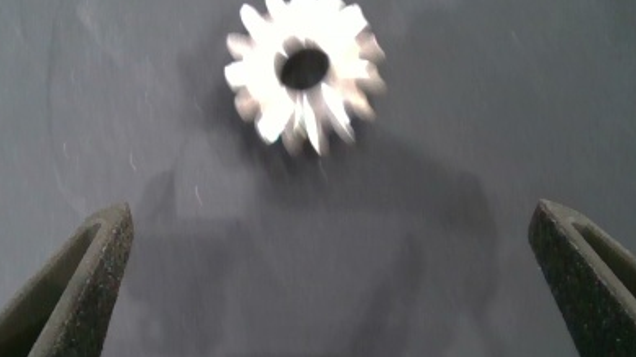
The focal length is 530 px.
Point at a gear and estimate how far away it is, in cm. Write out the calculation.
Position in the image: (302, 77)
Endpoints: (235, 102), (370, 34)
Apparent size = √((370 − 235)² + (102 − 34)²) = 151 px
Actual size ≈ 4.2 cm
Distance = focal length × actual size ÷ apparent size = 530 × 4.2 ÷ 151 = 14.7 cm
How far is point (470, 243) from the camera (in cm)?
18.4
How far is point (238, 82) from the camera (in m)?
0.147
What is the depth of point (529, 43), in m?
0.163
